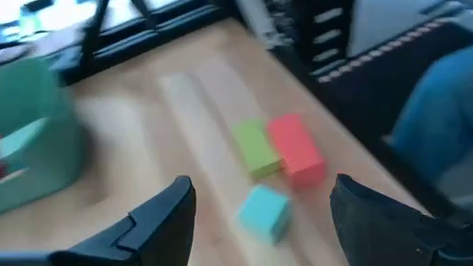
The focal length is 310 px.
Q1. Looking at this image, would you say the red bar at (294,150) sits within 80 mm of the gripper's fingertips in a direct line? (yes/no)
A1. no

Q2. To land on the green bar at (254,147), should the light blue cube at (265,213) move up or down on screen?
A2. up

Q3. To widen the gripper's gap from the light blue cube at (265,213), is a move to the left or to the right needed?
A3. left

